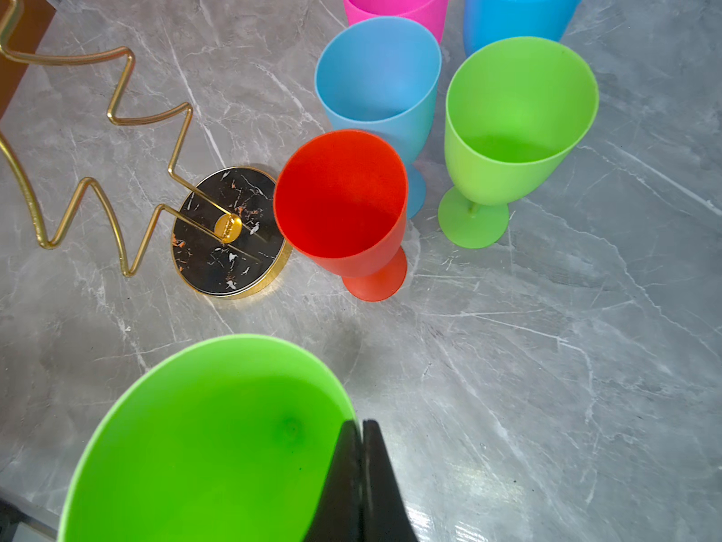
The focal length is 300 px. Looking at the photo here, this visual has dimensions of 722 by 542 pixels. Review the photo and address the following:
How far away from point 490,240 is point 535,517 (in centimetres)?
23.9

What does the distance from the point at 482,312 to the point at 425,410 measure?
108 mm

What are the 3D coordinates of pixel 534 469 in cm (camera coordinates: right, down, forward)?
(15.6, 16.7, 27.8)

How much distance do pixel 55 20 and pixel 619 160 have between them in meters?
0.938

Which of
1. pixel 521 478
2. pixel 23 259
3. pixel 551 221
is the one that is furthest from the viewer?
pixel 23 259

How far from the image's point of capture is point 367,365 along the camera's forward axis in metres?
0.321

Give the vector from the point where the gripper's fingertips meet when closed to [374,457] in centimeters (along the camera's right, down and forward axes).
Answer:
(0.5, -0.5, -1.9)

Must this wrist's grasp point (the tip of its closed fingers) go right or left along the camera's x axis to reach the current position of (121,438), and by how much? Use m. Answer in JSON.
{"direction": "left", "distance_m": 0.069}

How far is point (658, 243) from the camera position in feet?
0.979

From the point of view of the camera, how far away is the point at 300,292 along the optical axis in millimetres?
351

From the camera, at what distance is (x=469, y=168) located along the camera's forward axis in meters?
0.193

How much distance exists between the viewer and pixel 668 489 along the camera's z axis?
25.9cm

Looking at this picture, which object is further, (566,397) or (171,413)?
(566,397)

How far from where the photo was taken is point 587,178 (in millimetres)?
323

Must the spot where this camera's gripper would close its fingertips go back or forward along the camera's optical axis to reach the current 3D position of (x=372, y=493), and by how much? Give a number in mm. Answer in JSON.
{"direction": "back", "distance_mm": 29}

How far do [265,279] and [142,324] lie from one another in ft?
0.570

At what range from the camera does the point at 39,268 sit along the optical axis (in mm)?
428

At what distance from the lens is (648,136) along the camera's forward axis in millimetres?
321

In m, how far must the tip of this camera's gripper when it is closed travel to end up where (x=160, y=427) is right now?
0.067

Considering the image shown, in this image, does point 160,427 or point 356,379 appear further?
point 356,379

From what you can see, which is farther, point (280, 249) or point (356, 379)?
point (280, 249)

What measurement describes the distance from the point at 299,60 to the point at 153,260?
12.92 inches

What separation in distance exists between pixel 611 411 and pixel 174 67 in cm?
69.3

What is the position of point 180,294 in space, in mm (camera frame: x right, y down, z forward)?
(-226, 27, 379)

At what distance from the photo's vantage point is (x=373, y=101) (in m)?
0.251

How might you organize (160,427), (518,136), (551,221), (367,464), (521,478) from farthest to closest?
(551,221)
(521,478)
(518,136)
(160,427)
(367,464)

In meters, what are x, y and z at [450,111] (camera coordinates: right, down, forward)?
(0.057, -0.096, 0.193)
